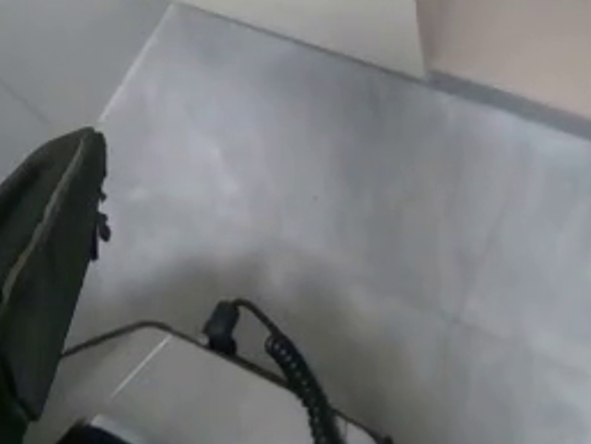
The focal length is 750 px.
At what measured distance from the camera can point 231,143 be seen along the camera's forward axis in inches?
39.39

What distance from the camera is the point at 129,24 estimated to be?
97.6 centimetres

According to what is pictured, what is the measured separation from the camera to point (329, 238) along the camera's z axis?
92.6cm

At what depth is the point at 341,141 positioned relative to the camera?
0.955m

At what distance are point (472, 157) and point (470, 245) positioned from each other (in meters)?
0.108

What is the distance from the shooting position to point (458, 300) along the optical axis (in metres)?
0.858

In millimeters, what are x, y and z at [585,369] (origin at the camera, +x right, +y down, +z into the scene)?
(311, 157, 800)

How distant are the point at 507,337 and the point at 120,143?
56.3 cm

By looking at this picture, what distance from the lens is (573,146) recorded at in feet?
2.805

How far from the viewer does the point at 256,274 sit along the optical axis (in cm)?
94.1

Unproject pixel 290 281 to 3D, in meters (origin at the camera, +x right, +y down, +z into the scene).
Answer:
(-0.002, 0.071, 0.924)

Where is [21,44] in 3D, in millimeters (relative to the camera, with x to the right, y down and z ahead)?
(-302, -198, 847)

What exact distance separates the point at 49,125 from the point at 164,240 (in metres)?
0.201

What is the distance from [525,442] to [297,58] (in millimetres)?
544

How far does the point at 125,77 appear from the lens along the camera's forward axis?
1014 mm

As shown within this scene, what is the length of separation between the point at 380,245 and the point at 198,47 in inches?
15.19

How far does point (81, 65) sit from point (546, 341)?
63.6cm

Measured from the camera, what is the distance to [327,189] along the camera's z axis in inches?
37.19
